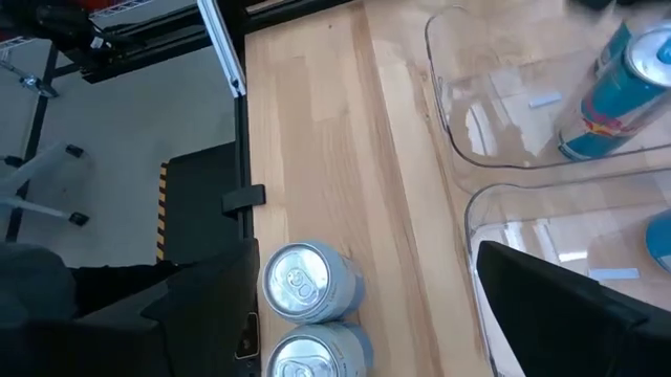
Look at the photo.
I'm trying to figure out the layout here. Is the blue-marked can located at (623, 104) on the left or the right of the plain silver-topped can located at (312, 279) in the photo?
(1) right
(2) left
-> 1
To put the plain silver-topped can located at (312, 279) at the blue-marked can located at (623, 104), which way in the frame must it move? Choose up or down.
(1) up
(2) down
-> 1
